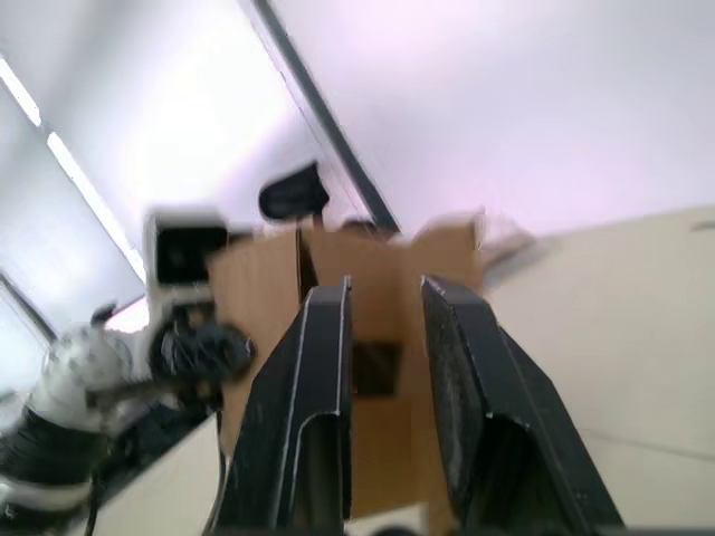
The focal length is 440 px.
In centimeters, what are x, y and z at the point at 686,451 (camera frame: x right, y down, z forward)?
(21.4, 11.8, 28.7)

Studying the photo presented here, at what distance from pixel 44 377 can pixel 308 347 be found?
30.1 centimetres

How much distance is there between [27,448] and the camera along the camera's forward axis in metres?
0.285

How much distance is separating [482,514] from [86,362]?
0.288m

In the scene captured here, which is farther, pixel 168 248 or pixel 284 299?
pixel 168 248

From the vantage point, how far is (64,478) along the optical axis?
296mm

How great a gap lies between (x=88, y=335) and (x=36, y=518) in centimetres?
12.7

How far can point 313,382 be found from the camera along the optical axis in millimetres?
64

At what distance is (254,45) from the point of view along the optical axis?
113.7cm

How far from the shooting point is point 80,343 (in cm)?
28.3

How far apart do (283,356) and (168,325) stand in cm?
18.9

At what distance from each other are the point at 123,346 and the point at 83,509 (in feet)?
0.461

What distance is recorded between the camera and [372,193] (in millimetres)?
1129

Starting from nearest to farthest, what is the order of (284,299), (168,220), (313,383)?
(313,383) → (284,299) → (168,220)

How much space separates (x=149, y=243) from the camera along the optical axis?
244 millimetres

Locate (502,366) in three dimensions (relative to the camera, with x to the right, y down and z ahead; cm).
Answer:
(2.1, 1.4, 6.6)

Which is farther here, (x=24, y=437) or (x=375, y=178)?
(x=375, y=178)

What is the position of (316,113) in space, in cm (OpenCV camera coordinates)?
(-11.2, -40.0, 111.5)

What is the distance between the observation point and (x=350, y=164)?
112.8 centimetres

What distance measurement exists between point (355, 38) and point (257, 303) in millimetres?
924

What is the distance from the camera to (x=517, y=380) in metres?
0.065

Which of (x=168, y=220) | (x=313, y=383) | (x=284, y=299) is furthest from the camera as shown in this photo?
(x=168, y=220)

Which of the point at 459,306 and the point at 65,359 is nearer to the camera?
the point at 459,306
